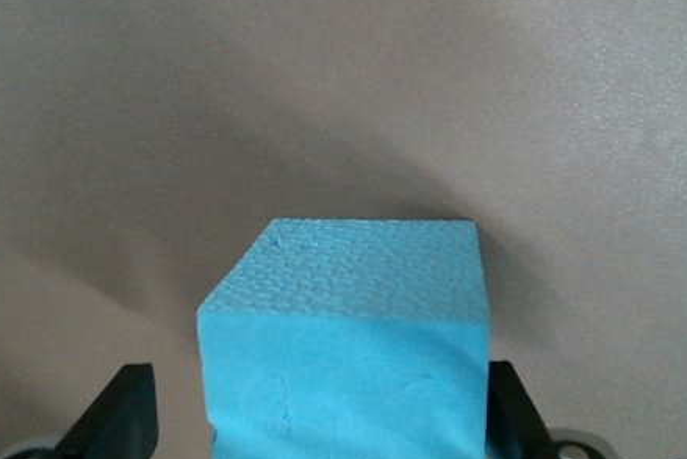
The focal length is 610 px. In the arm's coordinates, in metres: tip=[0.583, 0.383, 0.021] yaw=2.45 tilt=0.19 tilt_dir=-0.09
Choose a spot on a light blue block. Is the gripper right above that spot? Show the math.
Light blue block: at (348, 383)
Going straight down, the gripper lands at: (319, 376)
Gap right in the image ≈ 0.016 m
Gap up in the image ≈ 0.030 m
Image right, in the arm's axes = (cos(yaw), sin(yaw)) = (cos(2.45), sin(2.45)) = (-0.770, 0.638)
Image up, in the arm's axes = (-sin(yaw), cos(yaw)) = (-0.638, -0.770)
Move = gap right · image right + gap up · image up = 0.016 · (-0.770, 0.638) + 0.030 · (-0.638, -0.770) = (-0.031, -0.013) m
New position = tip + move = (0.583, 0.383) + (-0.031, -0.013) = (0.552, 0.370) m
Length of the move = √((-0.031)² + (-0.013)²) = 0.034 m
Lined up (within 0.02 m)? 0.034 ≥ 0.02, so no
